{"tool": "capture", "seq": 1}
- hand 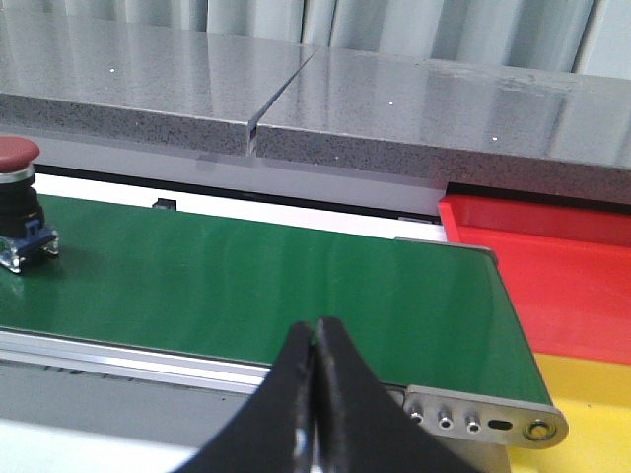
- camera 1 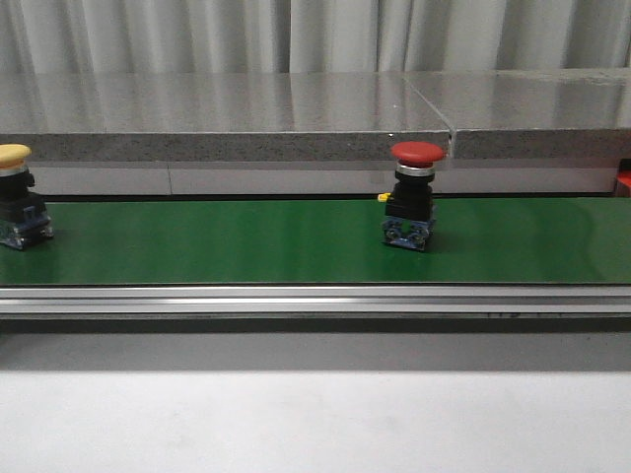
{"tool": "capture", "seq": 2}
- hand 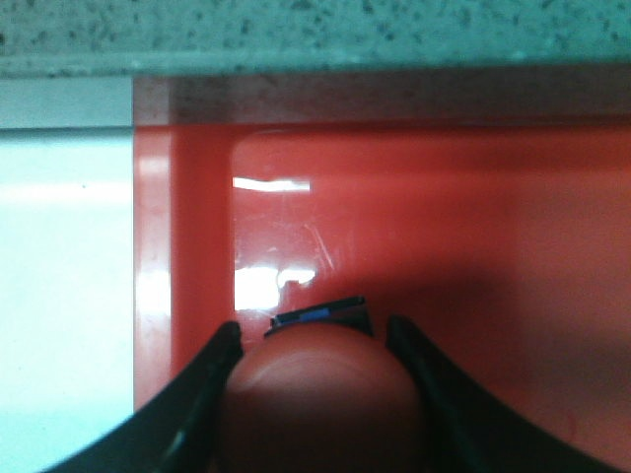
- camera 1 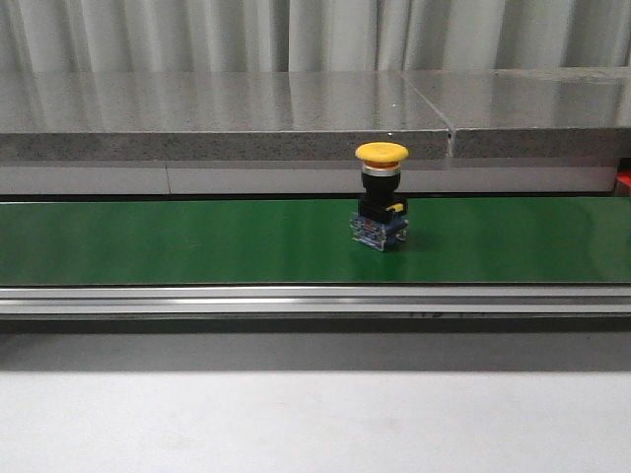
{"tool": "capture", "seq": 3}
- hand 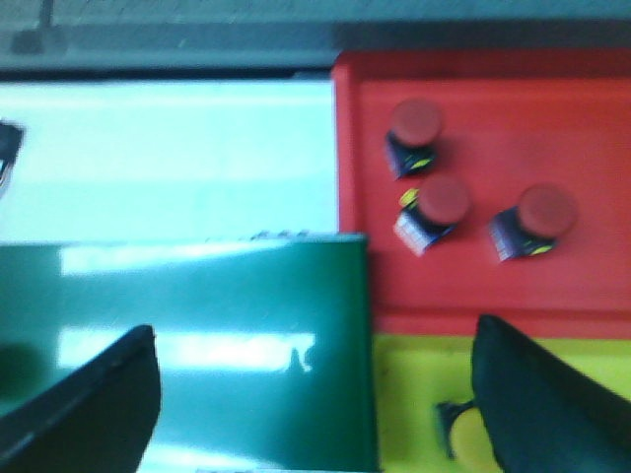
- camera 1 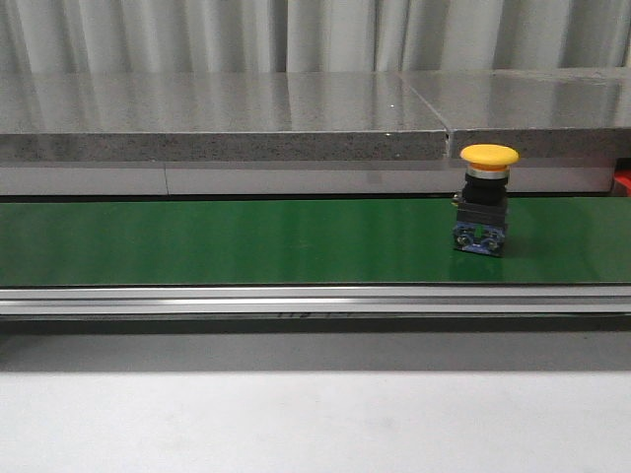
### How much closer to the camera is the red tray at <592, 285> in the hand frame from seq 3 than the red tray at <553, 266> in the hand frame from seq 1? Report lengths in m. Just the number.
0.111

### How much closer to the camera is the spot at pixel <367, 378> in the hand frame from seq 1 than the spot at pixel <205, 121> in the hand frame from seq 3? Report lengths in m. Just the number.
0.356

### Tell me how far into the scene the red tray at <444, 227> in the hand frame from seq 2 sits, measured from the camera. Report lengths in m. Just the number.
0.177

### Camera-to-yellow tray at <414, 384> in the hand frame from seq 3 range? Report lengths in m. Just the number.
0.365

